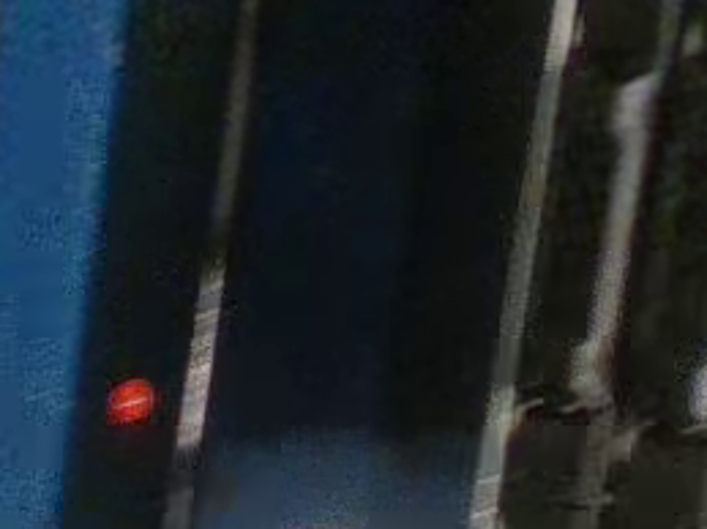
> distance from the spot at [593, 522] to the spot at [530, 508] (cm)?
1.5 cm
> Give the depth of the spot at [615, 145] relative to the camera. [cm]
35.3 cm
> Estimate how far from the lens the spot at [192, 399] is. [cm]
44.1 cm
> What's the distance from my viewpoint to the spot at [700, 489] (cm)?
34.0 cm
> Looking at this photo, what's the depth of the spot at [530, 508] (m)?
0.360 m
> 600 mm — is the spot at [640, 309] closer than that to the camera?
yes
